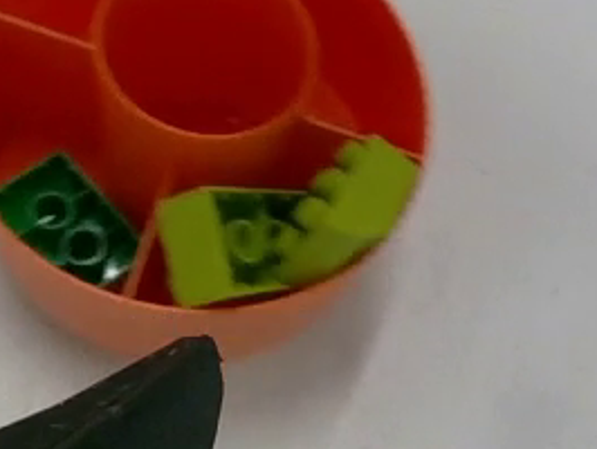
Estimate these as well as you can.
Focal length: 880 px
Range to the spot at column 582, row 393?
~36.8 centimetres.
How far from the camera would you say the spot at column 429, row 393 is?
~35.7 centimetres.
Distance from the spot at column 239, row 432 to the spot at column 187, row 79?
~13.1 centimetres.
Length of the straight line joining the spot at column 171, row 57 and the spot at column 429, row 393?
~16.5 centimetres.
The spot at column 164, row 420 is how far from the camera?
~13.1 centimetres.
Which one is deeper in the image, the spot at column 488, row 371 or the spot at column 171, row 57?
The spot at column 488, row 371.
